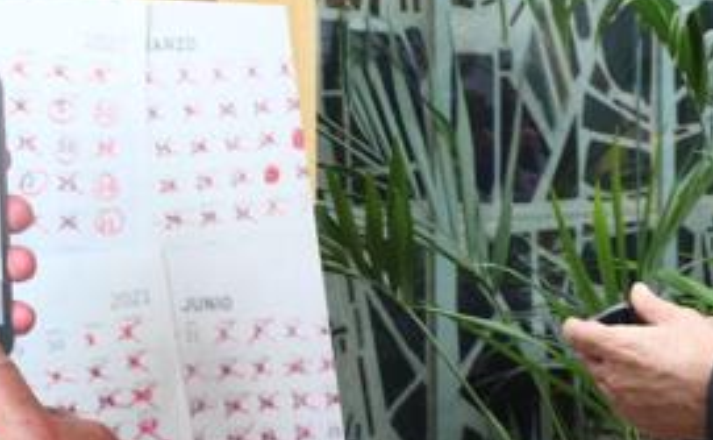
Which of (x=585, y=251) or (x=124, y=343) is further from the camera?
(x=585, y=251)

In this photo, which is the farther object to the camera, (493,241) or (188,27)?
(493,241)

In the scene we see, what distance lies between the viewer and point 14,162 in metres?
1.73

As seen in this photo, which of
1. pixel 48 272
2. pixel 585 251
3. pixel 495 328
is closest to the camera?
pixel 48 272

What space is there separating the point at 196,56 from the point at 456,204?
4.02 ft

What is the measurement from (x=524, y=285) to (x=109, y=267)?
59.6 inches

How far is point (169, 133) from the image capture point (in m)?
1.88

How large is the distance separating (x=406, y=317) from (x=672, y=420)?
1.68 meters

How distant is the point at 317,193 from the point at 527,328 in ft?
1.91

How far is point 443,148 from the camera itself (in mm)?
3065

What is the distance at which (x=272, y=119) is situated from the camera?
1982mm

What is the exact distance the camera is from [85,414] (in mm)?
1749

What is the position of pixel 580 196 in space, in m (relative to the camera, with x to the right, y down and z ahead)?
(0.45, -0.05, 3.30)

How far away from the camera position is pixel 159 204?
73.0 inches

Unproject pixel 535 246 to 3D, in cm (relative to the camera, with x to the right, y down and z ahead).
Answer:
(35, 5, 322)

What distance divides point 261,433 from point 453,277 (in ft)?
4.01

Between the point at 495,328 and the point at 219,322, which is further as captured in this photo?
the point at 495,328

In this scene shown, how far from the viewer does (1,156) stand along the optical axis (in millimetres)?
1723

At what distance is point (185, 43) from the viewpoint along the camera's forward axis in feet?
6.29

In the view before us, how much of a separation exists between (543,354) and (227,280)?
1368 mm

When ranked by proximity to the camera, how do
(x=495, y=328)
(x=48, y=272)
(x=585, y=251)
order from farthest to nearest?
(x=585, y=251), (x=495, y=328), (x=48, y=272)

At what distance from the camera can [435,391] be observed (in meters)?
3.09

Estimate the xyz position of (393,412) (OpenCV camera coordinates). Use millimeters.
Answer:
(68, 352, 3032)
